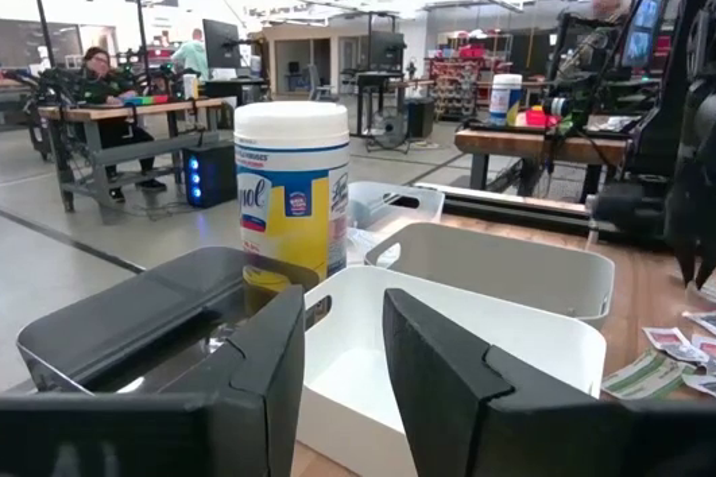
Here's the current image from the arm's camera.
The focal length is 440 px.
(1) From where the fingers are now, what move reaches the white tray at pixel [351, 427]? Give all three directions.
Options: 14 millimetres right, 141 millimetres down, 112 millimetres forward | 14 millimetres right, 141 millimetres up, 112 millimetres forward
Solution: 14 millimetres right, 141 millimetres down, 112 millimetres forward
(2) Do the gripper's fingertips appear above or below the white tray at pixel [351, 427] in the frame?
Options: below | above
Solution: above
